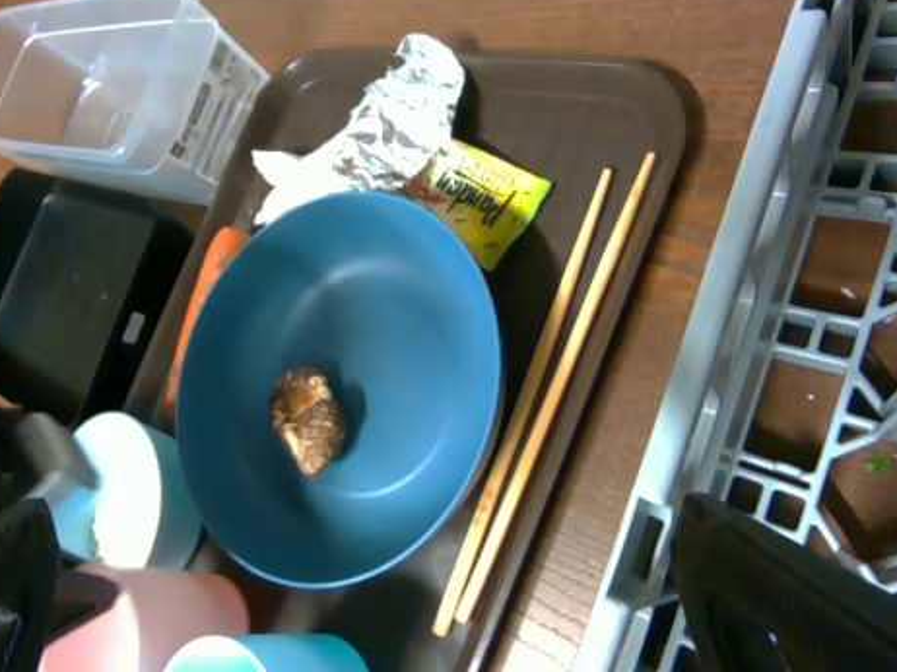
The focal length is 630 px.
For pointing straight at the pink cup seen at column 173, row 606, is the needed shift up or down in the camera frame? down
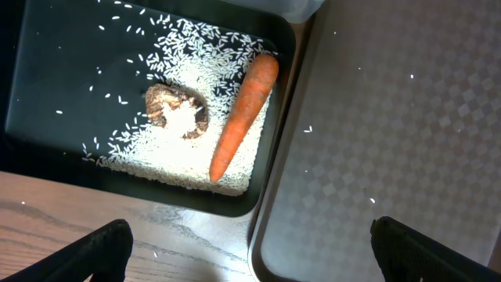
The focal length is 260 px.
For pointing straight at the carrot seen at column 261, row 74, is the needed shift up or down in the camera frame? up
